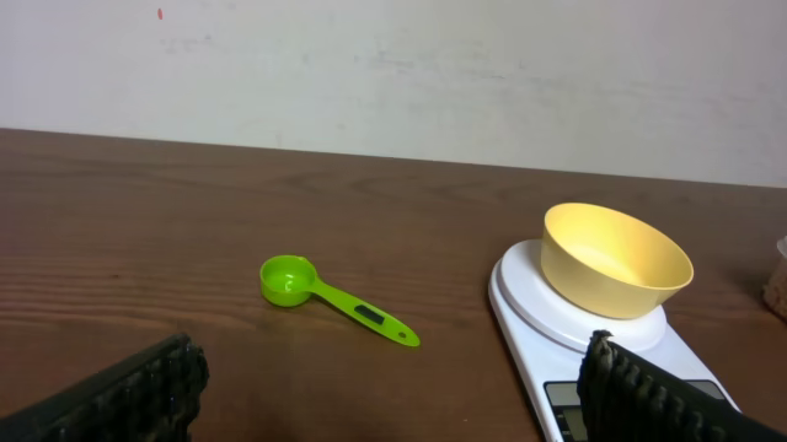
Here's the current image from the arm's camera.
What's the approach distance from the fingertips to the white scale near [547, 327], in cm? Looks like 16.7cm.
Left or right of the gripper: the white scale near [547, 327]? The white scale near [547, 327]? right.
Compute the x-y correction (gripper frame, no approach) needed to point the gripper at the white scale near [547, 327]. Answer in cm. Shift 11.6cm to the right and 13.4cm down.
